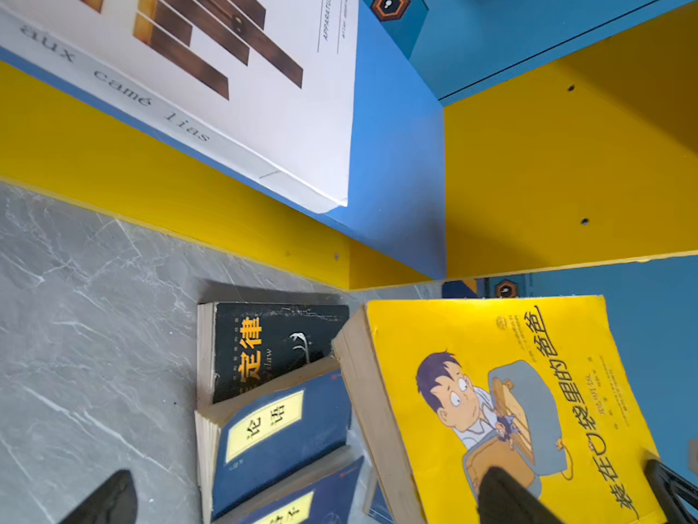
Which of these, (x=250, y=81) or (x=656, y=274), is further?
(x=656, y=274)

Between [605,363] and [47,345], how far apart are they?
15.71 inches

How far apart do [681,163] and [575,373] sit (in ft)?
0.616

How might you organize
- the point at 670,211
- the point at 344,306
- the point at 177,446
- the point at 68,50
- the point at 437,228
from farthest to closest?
the point at 344,306
the point at 437,228
the point at 670,211
the point at 177,446
the point at 68,50

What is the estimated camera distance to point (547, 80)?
406mm

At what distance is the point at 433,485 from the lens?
0.591 ft

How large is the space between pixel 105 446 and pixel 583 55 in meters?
0.528

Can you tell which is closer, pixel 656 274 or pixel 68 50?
pixel 68 50

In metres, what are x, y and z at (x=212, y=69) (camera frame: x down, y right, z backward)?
(-0.080, -0.062, -0.163)

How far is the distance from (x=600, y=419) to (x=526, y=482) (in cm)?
9.3

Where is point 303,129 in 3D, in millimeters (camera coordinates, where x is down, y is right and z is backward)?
(-69, -27, -209)

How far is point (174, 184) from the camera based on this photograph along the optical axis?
307 mm

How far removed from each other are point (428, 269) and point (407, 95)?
16.8cm

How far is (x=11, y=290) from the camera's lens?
21.5cm

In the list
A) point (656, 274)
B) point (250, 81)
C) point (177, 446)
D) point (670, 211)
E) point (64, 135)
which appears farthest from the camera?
point (656, 274)

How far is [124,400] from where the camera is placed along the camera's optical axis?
0.855 ft

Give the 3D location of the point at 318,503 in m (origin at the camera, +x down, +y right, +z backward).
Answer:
(0.237, -0.033, -0.374)

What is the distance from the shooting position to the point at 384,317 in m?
0.216

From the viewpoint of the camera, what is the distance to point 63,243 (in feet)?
0.794

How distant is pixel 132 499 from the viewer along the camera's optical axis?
0.082m

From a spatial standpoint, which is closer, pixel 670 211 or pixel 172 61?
pixel 172 61

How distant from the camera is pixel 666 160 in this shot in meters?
0.334

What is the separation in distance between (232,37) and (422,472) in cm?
21.6
